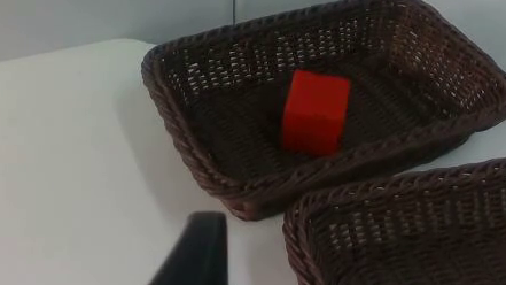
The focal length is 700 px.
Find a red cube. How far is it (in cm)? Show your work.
Location: (314, 110)
Opposite edges: (307, 151), (322, 75)
Span in pixels = sqrt((322 - 307)^2 + (151 - 75)^2) = 77 px
Actual span: about 6.6 cm
Depth = focal length * actual span / span in pixels = 700 * 6.6 / 77 = 60.0 cm
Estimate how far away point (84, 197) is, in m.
0.57
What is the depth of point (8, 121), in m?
0.64
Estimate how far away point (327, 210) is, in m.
0.50
